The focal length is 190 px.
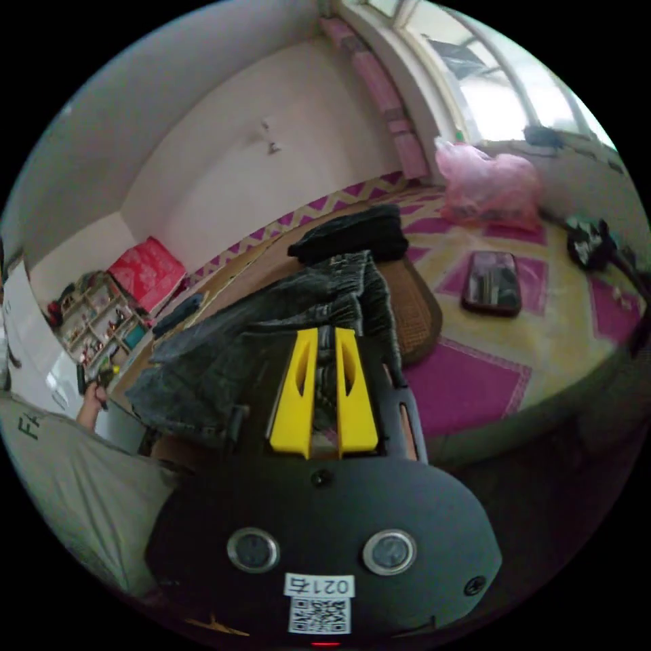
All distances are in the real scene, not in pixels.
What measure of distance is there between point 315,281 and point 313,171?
225.0cm

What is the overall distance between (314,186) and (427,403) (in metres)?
2.580

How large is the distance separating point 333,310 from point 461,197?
0.703m

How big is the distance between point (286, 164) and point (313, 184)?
444 millimetres

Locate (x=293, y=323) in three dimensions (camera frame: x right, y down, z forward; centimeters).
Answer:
(-6.4, -1.2, 40.5)

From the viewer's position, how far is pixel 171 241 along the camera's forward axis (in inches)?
99.63

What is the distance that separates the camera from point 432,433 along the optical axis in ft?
0.639

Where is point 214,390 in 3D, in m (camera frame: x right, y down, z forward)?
(-0.269, 0.154, 0.417)

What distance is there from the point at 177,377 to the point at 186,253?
3176 millimetres

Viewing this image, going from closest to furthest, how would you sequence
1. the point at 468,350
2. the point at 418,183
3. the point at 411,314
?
the point at 468,350, the point at 411,314, the point at 418,183

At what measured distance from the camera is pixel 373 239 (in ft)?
1.809

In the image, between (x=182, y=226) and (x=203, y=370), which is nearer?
(x=203, y=370)

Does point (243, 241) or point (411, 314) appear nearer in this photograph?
point (411, 314)

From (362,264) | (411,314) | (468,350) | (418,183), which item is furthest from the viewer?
(418,183)

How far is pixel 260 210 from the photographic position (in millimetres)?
2222

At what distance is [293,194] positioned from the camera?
6.796 ft

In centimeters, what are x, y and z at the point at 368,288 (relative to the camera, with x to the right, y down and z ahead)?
(9.6, -8.4, 39.1)

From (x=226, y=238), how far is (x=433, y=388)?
3116 millimetres

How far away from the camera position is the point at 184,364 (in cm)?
58.2

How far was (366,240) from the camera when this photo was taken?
0.564 meters

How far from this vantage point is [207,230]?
95.17 inches

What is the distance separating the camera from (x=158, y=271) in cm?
246.9

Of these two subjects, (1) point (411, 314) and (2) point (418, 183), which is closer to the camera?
(1) point (411, 314)
